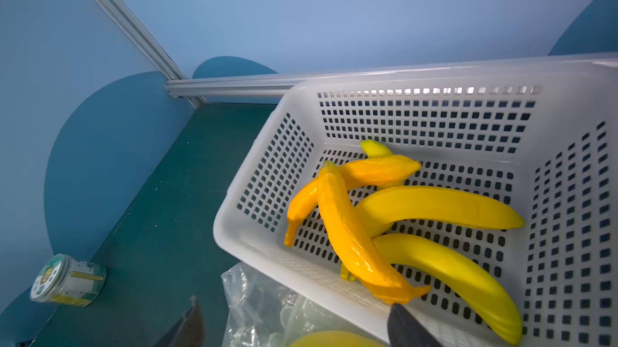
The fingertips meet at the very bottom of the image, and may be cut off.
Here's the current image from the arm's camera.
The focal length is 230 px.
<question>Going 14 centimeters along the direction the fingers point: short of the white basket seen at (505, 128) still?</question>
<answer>yes</answer>
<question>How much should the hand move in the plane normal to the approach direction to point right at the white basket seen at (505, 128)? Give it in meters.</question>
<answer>You'd move 0.238 meters right and 0.036 meters up.</answer>
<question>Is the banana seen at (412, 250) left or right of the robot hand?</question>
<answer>Going by the photo, right.</answer>
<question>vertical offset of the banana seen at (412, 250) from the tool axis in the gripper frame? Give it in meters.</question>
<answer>Go 0.065 meters down.</answer>
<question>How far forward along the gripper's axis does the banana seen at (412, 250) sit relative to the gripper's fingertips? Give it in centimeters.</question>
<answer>Approx. 12.6 centimeters.</answer>
